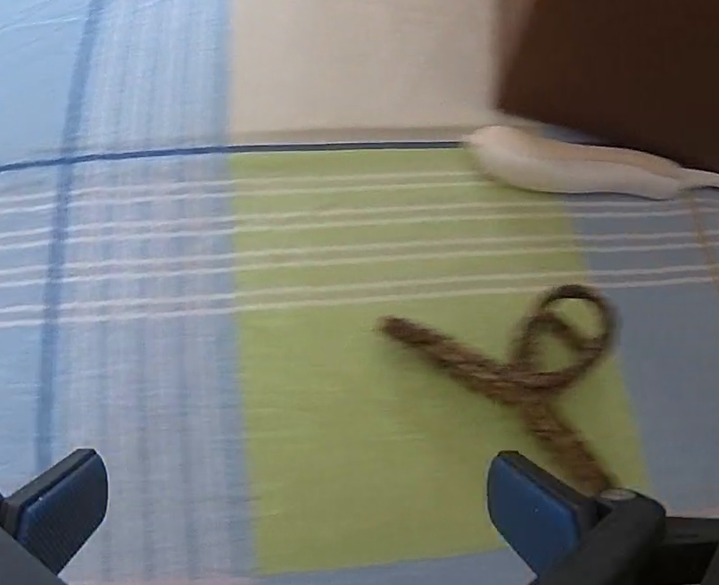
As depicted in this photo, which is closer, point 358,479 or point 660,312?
point 358,479

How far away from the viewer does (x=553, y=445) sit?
9.16 inches

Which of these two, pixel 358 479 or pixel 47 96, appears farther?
pixel 47 96

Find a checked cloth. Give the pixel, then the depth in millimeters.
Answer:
(152,229), 258 millimeters

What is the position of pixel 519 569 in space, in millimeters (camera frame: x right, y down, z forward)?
(58, 96, 214)

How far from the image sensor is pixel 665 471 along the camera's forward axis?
23.6 cm

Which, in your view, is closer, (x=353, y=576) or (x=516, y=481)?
(x=516, y=481)

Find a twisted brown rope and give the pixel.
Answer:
[535,371]

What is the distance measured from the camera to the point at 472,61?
319 millimetres

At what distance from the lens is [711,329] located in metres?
0.268

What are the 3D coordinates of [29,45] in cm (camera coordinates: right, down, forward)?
(-16.7, -12.8, 29.5)

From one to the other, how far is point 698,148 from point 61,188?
29.7cm

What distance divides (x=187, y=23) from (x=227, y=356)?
0.589 ft

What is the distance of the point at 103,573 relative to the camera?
0.197 m

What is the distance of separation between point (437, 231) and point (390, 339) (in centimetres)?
5.3

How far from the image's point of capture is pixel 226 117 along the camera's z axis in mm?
287

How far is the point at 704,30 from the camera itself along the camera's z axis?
9.07 inches

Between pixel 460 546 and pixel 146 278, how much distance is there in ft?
0.505

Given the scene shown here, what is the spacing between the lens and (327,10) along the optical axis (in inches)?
12.78
